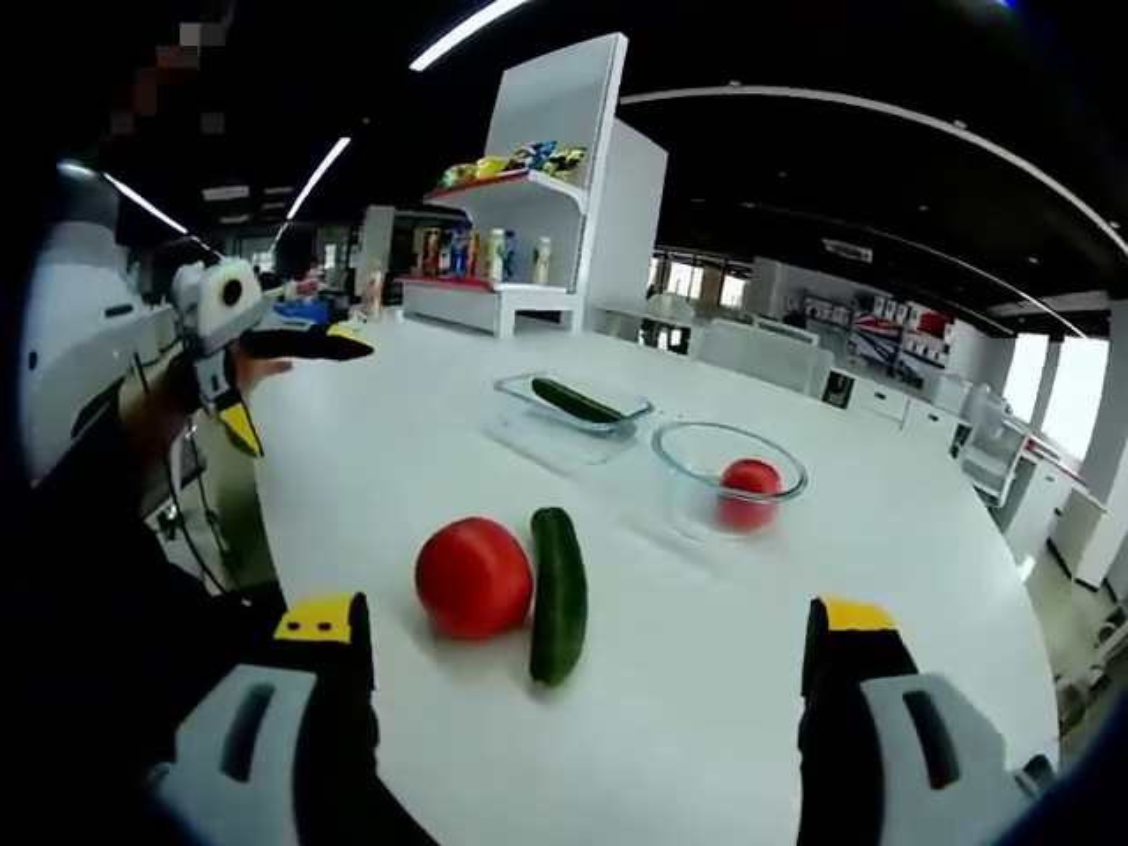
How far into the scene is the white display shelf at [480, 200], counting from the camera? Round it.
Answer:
About 124 cm.
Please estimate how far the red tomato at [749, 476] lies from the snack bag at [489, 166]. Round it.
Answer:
About 136 cm.
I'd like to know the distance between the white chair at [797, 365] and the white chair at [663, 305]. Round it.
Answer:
About 178 cm.
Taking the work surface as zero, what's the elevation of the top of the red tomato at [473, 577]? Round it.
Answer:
About 7 cm.
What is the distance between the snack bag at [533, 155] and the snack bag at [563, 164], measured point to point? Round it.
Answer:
About 16 cm.
